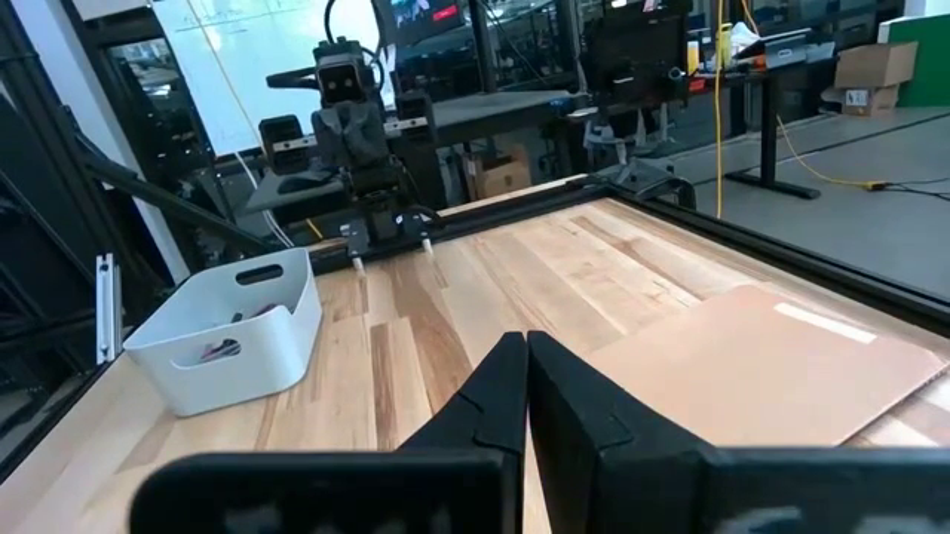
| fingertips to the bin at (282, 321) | 0.384 metres |
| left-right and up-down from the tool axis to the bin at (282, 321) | left: 0.196 metres and down: 0.145 metres |
